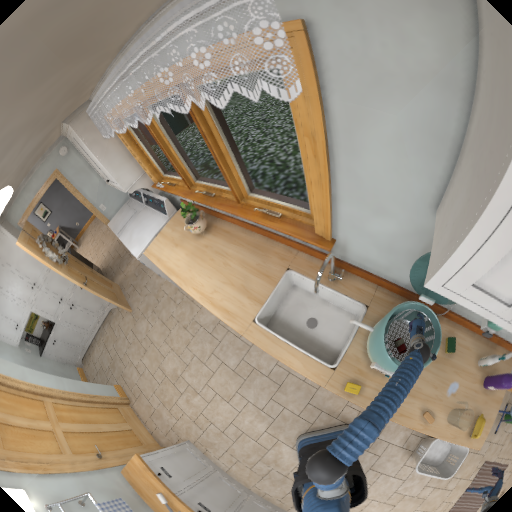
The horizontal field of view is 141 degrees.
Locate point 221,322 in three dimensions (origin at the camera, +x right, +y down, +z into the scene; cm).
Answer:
(-39.8, 76.8, 229.2)

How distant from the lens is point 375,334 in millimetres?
810

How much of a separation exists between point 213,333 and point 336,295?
1.578 metres

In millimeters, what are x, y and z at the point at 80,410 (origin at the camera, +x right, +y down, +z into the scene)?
(-1925, 1695, 1222)

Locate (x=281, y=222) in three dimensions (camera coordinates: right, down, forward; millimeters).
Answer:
(152, -200, 1222)

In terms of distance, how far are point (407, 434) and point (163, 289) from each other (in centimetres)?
351.1

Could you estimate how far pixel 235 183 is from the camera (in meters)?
1.281

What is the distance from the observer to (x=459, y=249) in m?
0.263

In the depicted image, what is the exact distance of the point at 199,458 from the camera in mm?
1377

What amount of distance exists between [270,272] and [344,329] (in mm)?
640

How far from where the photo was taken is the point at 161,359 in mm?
2242

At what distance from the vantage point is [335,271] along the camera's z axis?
1.165m

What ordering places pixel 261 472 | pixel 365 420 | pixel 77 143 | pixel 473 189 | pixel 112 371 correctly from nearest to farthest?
pixel 473 189
pixel 365 420
pixel 261 472
pixel 77 143
pixel 112 371

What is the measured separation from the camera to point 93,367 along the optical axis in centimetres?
244.7

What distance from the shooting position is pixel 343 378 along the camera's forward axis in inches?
35.93

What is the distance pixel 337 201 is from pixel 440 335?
2.522 feet

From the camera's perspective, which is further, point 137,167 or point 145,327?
point 145,327

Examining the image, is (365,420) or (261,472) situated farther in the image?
(261,472)

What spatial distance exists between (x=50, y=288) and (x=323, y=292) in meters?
3.404

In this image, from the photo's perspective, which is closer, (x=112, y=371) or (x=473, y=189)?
(x=473, y=189)

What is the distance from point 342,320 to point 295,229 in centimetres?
69.9

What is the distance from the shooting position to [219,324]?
7.499 ft

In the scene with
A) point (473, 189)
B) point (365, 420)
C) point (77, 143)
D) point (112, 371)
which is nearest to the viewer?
point (473, 189)
